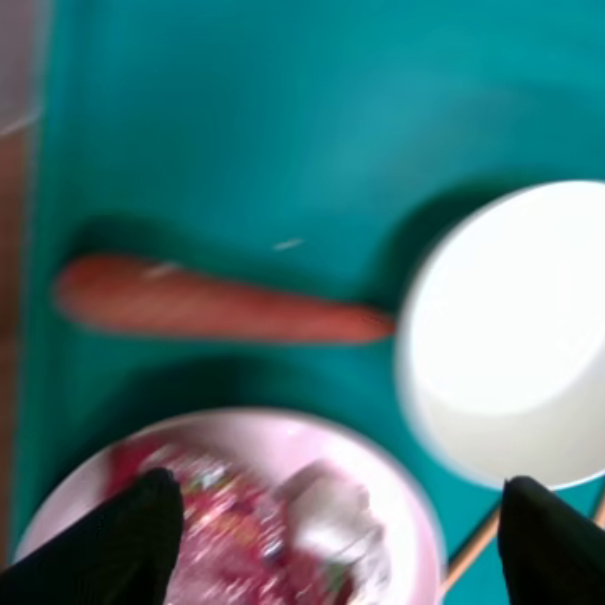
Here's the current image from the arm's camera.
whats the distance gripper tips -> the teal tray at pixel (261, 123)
15.6 cm
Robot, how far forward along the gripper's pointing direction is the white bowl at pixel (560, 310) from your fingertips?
14.3 cm
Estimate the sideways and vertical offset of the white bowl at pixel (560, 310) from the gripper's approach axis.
right by 9.6 cm, down by 3.5 cm
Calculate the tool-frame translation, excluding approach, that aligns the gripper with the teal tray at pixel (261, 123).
left by 3.1 cm, up by 4.2 cm
